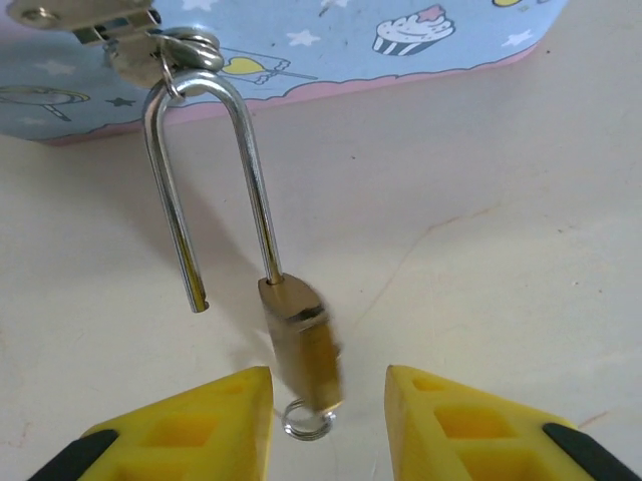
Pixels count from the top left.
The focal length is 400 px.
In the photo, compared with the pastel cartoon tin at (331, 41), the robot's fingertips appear lower.
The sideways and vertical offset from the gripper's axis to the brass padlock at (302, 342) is 0.006 metres left and 0.010 metres up.
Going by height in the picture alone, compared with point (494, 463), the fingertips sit higher.
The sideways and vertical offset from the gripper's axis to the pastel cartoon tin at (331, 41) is 0.000 metres right and 0.074 metres up.
